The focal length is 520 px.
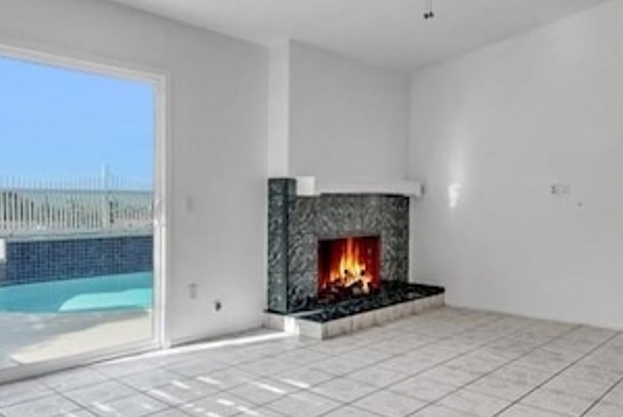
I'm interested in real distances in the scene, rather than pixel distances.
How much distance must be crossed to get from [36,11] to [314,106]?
2493 mm

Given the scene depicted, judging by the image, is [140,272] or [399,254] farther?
[399,254]

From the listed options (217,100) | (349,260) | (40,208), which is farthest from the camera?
(349,260)

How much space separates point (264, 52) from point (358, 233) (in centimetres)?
213

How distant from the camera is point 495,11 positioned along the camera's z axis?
4.74 meters

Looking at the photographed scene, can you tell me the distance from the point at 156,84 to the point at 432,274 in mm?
3735

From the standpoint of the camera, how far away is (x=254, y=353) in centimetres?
410

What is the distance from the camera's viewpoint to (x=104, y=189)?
3.98 meters

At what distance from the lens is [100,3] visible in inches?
152

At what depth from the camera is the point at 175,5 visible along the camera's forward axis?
3.99 meters

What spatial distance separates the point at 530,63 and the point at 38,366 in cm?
511

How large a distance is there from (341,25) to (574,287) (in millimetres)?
3324

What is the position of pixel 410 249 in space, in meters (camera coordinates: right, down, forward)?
(1.20, 0.51, 6.37)

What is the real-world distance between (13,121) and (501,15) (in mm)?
4154

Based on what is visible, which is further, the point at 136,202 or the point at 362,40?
the point at 362,40

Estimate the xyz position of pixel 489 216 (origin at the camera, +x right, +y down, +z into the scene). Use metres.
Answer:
(1.92, 0.09, 5.64)

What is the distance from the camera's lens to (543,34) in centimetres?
522

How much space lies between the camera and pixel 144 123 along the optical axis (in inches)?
165

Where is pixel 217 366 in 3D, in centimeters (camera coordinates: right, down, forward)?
(-68, 115, 379)

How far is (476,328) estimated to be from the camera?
16.0ft

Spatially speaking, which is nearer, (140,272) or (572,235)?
(140,272)

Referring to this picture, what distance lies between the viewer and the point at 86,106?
393 centimetres

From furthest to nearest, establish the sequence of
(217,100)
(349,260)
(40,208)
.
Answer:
(349,260) > (217,100) > (40,208)
